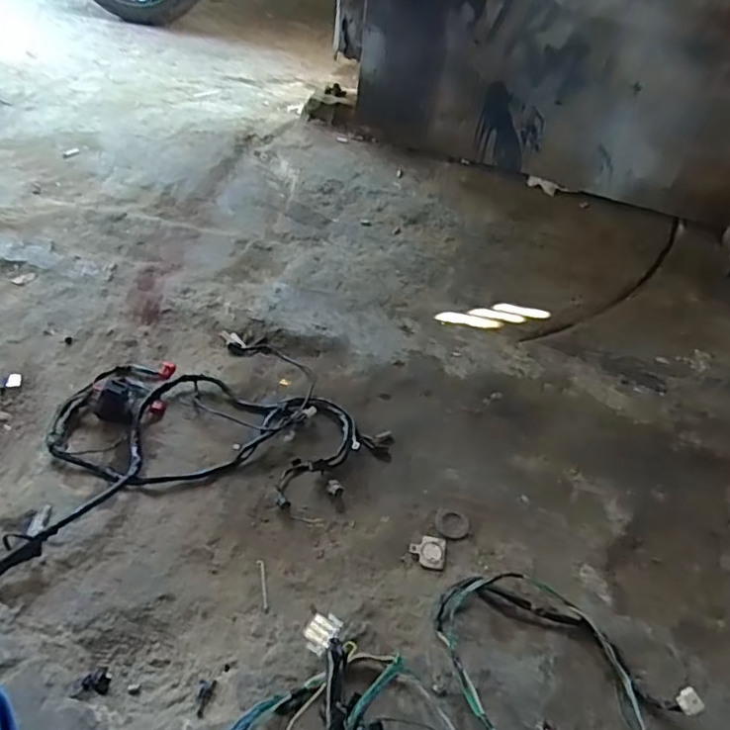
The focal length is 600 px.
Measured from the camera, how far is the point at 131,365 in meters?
1.141

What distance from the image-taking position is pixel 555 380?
3.960 feet

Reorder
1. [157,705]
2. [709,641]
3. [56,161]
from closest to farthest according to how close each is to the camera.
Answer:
[157,705], [709,641], [56,161]

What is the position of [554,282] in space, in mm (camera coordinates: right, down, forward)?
(451, -197, 1417)

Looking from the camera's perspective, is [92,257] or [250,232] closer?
[92,257]

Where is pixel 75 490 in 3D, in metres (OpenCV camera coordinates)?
(-0.461, 0.200, 0.950)

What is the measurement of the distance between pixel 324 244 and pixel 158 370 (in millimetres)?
557

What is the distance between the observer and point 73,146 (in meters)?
1.726

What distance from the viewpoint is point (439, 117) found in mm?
1668

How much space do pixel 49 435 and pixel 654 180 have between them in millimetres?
1540

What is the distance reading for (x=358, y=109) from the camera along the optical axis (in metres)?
1.755

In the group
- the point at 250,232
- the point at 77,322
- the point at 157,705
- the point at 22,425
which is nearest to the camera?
the point at 157,705

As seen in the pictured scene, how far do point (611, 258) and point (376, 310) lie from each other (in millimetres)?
636

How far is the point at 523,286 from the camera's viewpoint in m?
1.407

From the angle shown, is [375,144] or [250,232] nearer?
[250,232]

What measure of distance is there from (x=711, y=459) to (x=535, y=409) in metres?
0.323

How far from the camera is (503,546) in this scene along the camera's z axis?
93.5 centimetres

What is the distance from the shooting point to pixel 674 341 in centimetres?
129.4

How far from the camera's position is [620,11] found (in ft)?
4.574

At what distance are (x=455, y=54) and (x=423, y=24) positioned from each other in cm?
11.1

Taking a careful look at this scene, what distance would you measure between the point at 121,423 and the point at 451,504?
1.946 ft

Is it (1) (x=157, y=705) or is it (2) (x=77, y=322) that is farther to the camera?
(2) (x=77, y=322)

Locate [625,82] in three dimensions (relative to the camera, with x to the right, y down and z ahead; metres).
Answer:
(0.648, -0.702, 1.481)
